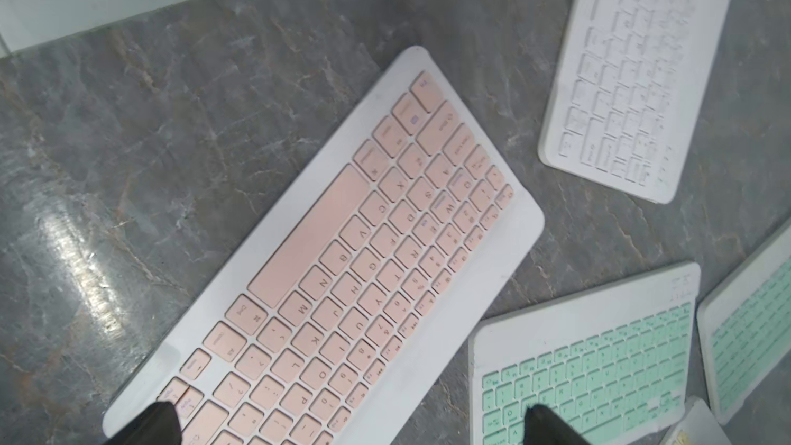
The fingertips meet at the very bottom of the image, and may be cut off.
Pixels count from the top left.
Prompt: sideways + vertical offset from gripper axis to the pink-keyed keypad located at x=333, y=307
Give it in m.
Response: left by 0.007 m / down by 0.040 m

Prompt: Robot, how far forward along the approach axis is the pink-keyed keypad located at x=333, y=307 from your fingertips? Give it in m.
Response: ~0.096 m

